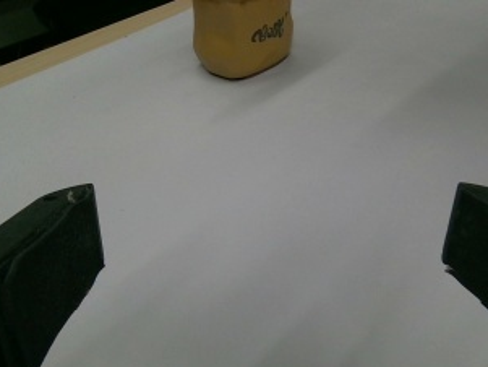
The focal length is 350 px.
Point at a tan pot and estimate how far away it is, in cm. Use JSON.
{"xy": [244, 28], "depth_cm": 25.8}
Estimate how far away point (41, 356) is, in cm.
6.8
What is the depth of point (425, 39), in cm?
31.6
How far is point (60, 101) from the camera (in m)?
0.29
